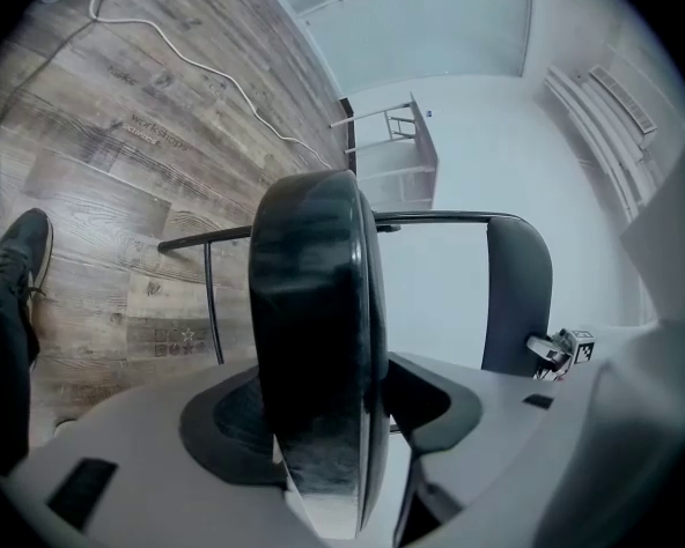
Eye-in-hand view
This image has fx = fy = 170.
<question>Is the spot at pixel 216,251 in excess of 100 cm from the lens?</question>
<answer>no</answer>
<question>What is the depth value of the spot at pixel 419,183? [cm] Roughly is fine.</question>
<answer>130 cm</answer>
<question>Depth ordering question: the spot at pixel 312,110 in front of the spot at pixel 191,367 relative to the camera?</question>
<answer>no</answer>
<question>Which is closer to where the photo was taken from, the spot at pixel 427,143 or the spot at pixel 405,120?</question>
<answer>the spot at pixel 427,143</answer>
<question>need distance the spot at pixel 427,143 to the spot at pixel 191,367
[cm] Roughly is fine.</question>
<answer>163 cm</answer>
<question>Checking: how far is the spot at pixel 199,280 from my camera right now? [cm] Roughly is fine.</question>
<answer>42 cm</answer>
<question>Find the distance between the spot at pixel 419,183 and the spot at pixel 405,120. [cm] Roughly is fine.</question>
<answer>58 cm</answer>
